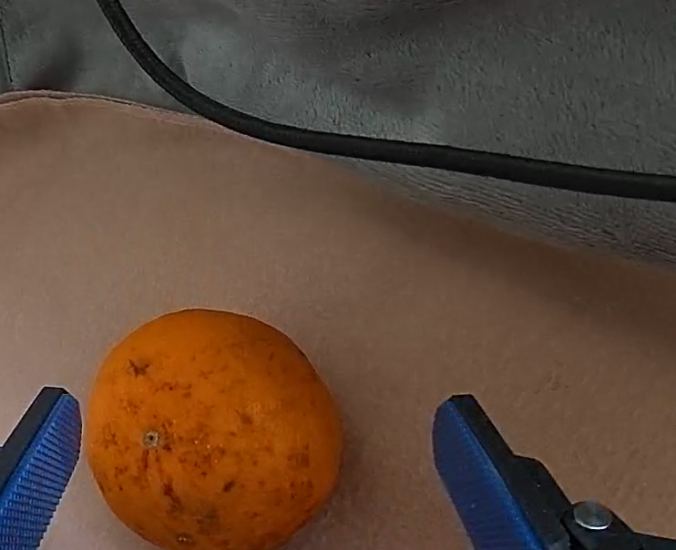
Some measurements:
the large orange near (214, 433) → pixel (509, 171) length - 0.092 m
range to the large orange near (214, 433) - 0.132 m
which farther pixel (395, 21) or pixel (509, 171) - pixel (395, 21)
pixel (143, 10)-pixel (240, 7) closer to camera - pixel (240, 7)
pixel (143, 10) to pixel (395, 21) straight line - 0.117 m
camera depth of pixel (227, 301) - 0.197 m
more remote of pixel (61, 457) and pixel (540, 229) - pixel (540, 229)
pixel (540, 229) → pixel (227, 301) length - 0.110 m
